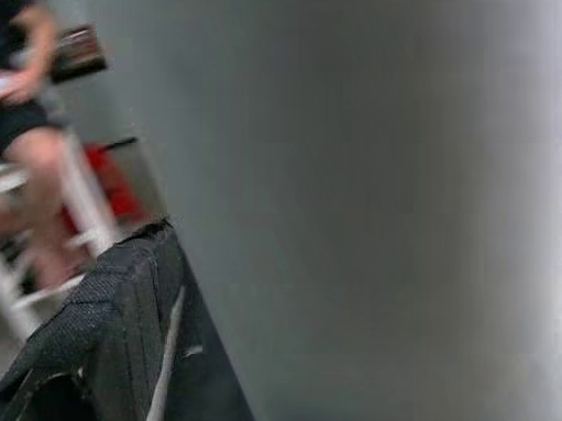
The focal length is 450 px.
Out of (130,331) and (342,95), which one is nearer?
(342,95)

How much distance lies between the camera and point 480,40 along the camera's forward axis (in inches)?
1.54

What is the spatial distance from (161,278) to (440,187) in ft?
0.193

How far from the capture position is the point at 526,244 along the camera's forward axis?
0.048 meters

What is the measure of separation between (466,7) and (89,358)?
0.061 m

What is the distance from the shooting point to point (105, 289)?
7.3 centimetres

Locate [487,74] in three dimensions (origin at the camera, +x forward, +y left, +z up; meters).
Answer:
(0.040, -0.019, 0.012)

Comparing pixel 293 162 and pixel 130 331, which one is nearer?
pixel 293 162

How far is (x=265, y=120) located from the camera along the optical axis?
0.132 ft

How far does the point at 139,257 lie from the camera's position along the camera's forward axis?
0.079 m

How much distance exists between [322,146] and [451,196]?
14 mm

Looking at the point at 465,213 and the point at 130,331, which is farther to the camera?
the point at 130,331

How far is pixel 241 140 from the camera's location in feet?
0.137

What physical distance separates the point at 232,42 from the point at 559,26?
0.032 metres

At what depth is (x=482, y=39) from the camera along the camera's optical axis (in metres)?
0.039

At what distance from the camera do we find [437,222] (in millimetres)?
44

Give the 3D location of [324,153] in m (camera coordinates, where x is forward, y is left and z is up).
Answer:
(0.041, -0.004, 0.005)

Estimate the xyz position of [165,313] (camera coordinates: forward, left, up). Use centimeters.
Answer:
(9.1, 2.3, -2.1)

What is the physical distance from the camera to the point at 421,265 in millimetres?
46
